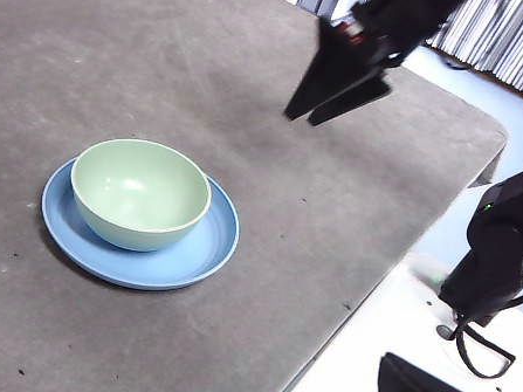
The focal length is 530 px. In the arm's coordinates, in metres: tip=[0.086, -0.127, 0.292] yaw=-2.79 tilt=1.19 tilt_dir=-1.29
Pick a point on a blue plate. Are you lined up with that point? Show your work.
Blue plate: at (181, 265)
Where the gripper would land if lowered vertically: below the picture
Error right in the picture ≈ 0.045 m
Error up in the picture ≈ 0.297 m
Picture right, in the arm's axes = (cos(yaw), sin(yaw)) = (cos(-2.79), sin(-2.79)) = (-0.939, -0.344)
Picture up, in the arm's axes = (-sin(yaw), cos(yaw)) = (0.344, -0.939)
Move = error right × picture right + error up × picture up = 0.045 × (-0.939, -0.344) + 0.297 × (0.344, -0.939) = (0.060, -0.294) m
Target = tip + move = (0.086, -0.127) + (0.060, -0.294) = (0.146, -0.421) m
Distance to move = √(0.060² + (-0.294)²) = 0.300 m
Lined up (within 0.02 m)? 0.300 ≥ 0.02, so no
